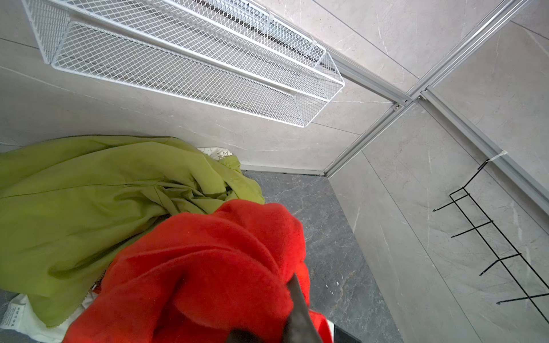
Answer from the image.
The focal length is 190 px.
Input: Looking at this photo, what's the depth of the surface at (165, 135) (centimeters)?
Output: 50.9 cm
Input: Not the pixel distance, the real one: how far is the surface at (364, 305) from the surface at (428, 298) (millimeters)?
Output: 198 mm
